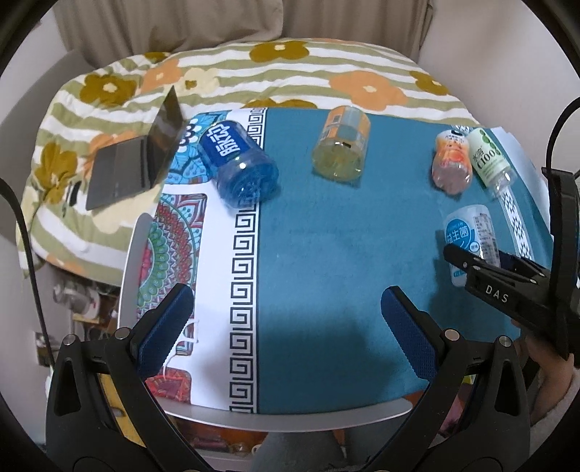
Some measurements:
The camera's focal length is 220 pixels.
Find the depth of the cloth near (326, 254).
roughly 21.9cm
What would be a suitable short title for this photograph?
Gripper Grasping a Container at a Blue Table
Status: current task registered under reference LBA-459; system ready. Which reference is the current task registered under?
LBA-459
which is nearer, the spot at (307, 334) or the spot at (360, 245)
the spot at (307, 334)
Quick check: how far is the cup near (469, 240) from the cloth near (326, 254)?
roughly 14.9cm
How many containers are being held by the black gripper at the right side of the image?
The gripper is holding one container.
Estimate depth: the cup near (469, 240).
roughly 16.4cm
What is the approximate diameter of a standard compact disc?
A standard compact disc is approximately 12 centimetres in diameter.
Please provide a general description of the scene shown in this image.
A table with a blue surface and a patterned white strip stands beside a bed covered with a striped, floral spread. Several bottle-like or cup-like containers rest on the table, and a dark gripper holds one of them at the right. Two dark blue gripper pads extend into the lower part of the view.
